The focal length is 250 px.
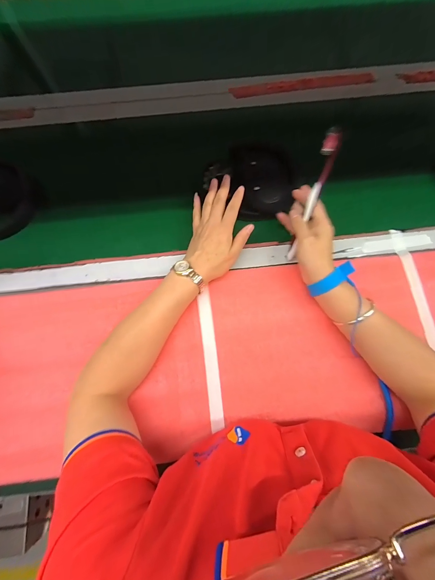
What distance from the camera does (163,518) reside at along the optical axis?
0.662 ft

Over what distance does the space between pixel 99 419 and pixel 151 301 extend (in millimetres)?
156

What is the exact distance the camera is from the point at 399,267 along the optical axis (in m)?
0.41

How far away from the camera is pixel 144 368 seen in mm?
343

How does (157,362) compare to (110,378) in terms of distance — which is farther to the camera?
(157,362)

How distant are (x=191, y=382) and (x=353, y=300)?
0.26 m

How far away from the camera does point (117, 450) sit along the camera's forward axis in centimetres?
25.2

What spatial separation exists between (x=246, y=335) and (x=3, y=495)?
1.381ft

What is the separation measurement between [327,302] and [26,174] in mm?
572

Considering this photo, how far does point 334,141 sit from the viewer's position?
323mm

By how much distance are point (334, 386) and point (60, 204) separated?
1.924 feet

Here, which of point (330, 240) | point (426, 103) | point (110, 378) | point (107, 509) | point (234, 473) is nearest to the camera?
point (107, 509)

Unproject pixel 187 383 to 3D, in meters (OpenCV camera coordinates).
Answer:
(-0.045, 0.141, 0.376)

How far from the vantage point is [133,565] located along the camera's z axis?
6.78 inches

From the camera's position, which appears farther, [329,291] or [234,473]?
[329,291]

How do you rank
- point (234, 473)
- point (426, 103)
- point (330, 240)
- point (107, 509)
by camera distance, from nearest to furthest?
point (107, 509), point (234, 473), point (330, 240), point (426, 103)

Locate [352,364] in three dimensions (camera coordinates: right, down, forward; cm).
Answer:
(20.6, 11.4, 38.0)

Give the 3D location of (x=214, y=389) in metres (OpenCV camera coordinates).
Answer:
(-0.004, 0.150, 0.374)

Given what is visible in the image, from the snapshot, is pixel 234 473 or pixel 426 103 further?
pixel 426 103

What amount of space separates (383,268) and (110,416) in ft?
1.55

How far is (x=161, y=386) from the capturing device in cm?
37.2

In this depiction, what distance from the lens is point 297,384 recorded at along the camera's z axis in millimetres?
375

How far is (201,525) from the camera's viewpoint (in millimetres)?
197
